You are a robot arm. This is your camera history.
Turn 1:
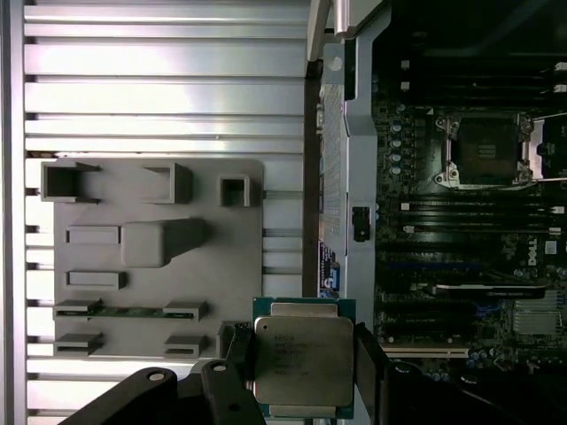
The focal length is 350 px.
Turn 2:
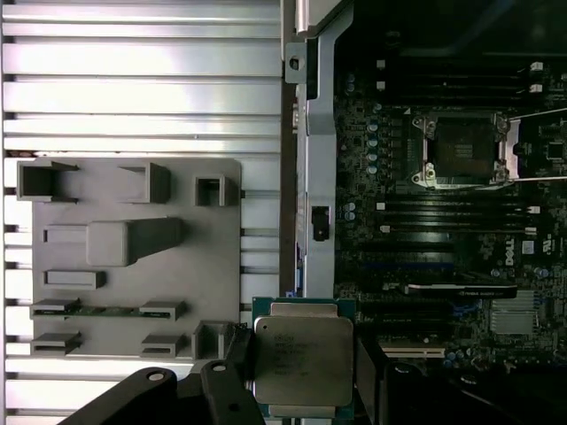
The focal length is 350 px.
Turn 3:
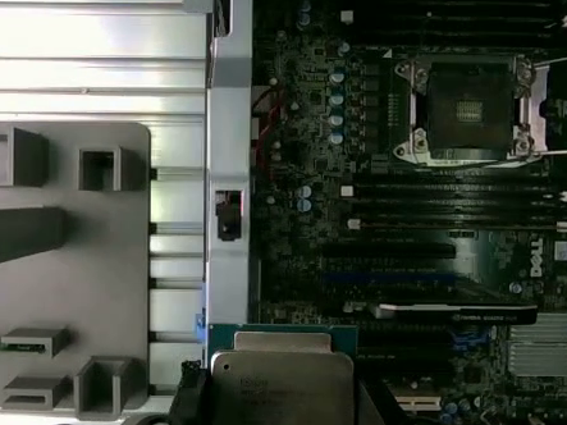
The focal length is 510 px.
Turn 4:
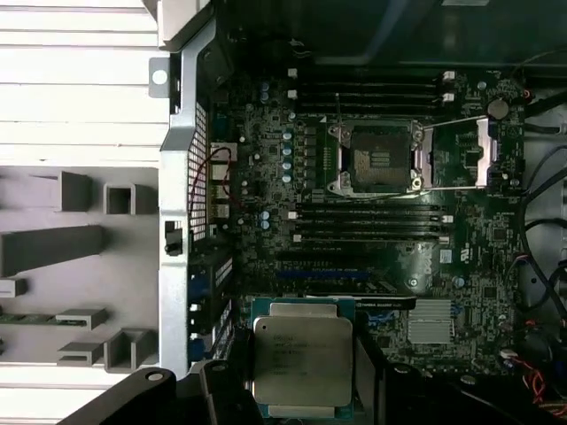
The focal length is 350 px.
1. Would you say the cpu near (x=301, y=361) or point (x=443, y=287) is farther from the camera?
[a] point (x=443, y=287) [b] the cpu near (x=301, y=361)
a
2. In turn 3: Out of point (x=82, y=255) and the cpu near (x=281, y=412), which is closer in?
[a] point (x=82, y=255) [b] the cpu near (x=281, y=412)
b
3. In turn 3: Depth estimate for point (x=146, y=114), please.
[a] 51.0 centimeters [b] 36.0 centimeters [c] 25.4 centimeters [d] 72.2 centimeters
b
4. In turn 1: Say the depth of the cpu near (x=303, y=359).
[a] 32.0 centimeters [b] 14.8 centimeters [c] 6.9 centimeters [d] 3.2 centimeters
b
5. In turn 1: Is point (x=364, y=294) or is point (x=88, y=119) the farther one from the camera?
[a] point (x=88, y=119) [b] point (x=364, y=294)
a
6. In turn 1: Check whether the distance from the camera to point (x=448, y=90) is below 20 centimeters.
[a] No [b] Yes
a
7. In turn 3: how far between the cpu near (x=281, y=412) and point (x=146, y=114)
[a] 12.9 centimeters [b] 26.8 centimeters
b
